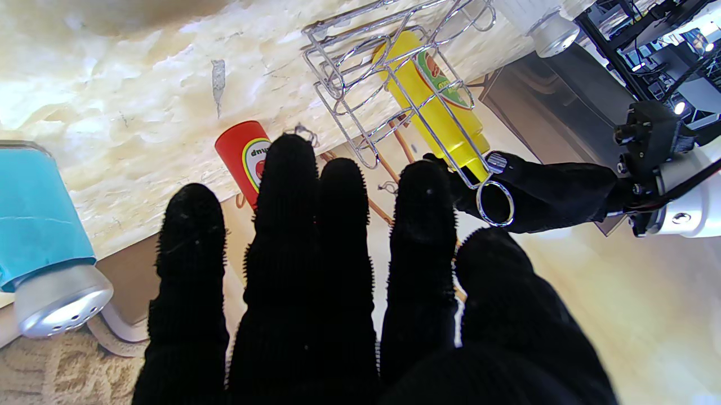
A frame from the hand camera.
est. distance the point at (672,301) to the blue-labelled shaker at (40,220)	0.973 meters
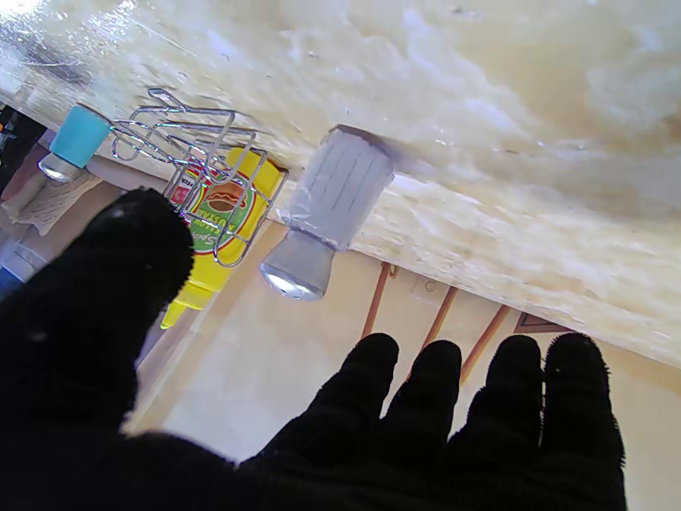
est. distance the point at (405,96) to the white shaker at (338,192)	0.059 meters
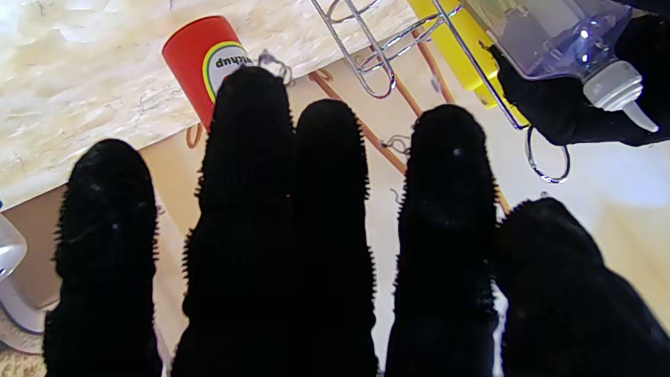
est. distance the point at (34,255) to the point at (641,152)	0.750 meters
